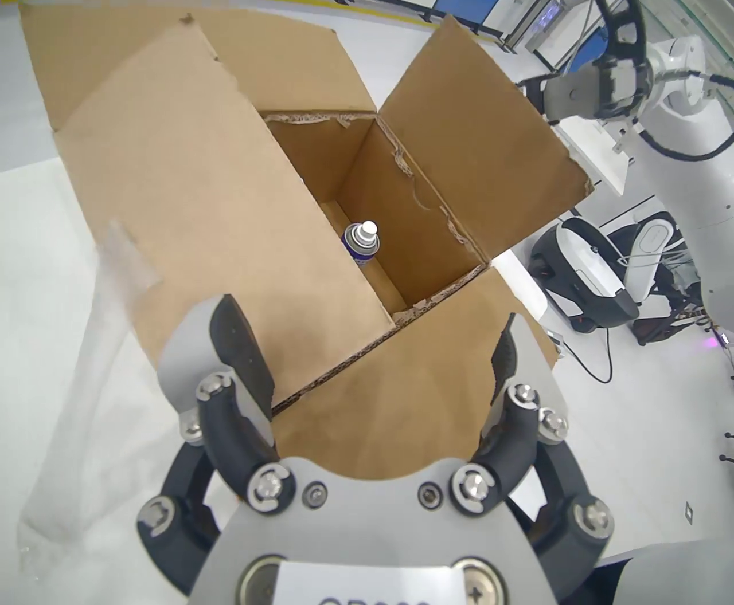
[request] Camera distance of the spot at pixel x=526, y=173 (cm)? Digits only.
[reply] 26.4
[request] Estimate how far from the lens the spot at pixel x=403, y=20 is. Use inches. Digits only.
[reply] 102.6
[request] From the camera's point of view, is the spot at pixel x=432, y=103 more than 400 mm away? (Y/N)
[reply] N
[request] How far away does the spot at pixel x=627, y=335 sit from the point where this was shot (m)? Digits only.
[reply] 2.019
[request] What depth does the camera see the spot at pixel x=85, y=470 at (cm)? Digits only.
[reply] 21.7
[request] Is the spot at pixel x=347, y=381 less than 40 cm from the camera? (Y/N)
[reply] Y
